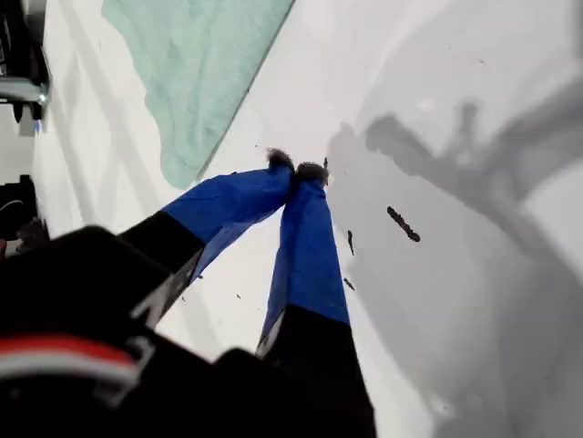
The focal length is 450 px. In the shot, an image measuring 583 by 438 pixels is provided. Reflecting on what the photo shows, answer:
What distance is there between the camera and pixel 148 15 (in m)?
0.249

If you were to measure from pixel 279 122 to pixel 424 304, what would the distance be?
0.327ft

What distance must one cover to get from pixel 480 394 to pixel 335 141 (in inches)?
4.00

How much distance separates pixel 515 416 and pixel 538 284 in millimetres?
43

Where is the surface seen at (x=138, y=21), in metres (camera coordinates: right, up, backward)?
(-0.086, 0.114, -0.260)

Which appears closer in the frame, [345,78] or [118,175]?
[345,78]

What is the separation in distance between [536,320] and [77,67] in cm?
39.8

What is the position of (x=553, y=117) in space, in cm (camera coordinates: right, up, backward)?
(6.9, 2.6, -11.7)

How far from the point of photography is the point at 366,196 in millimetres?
168

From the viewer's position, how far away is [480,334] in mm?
142

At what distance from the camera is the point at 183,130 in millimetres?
251

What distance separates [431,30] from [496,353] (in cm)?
10.1

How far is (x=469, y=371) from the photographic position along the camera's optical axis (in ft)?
0.481

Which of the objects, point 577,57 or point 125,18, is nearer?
point 577,57

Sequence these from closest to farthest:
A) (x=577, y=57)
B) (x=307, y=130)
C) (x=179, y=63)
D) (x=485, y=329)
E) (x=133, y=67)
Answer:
(x=577, y=57), (x=485, y=329), (x=307, y=130), (x=179, y=63), (x=133, y=67)

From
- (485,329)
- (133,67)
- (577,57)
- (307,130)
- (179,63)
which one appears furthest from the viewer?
(133,67)

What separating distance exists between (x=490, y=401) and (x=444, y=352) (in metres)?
0.019

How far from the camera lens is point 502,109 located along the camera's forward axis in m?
0.126

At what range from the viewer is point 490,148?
130 mm

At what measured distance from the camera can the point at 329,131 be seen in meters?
0.177

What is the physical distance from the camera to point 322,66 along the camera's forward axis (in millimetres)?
175

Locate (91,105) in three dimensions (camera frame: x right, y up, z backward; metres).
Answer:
(-0.166, 0.096, -0.380)
